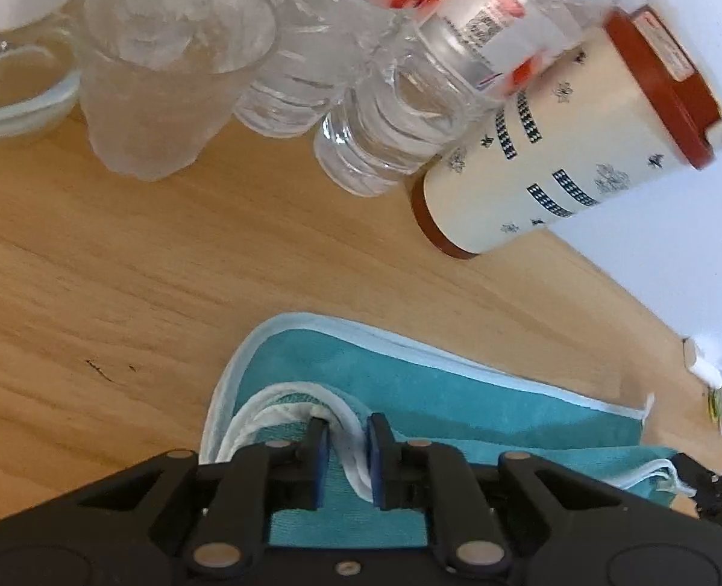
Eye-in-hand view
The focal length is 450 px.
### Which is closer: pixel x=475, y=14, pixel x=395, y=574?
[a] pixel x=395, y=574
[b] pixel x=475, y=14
[a] pixel x=395, y=574

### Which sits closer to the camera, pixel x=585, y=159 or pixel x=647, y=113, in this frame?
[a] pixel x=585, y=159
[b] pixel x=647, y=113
[b] pixel x=647, y=113

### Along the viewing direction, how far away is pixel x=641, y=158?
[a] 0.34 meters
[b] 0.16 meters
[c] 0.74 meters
[b] 0.16 meters

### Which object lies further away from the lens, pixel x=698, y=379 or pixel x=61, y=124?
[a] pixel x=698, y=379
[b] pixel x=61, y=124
[a] pixel x=698, y=379

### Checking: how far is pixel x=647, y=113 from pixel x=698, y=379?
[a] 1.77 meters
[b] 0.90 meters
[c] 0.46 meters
[c] 0.46 meters

